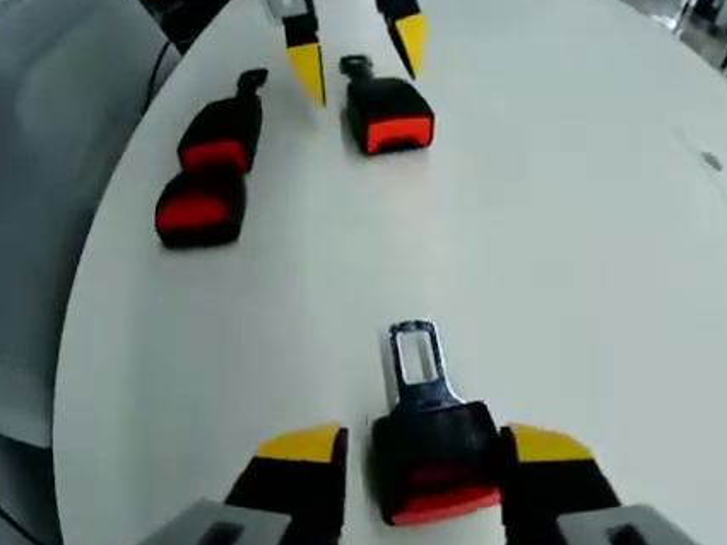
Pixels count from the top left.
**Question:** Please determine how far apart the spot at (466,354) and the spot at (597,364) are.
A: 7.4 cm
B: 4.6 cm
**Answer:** A

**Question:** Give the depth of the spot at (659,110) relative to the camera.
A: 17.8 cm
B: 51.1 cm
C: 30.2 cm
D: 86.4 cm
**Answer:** C

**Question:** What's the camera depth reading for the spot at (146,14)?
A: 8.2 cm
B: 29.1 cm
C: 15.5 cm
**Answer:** B

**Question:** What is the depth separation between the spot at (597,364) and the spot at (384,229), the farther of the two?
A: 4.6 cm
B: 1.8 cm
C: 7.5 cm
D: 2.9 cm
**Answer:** A

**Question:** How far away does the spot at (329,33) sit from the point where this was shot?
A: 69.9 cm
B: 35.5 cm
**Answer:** B

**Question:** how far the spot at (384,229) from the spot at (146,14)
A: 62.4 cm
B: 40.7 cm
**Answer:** B

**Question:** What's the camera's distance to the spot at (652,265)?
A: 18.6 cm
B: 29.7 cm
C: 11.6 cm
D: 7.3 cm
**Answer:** A

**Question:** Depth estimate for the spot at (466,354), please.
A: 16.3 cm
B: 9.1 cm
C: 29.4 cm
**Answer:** A

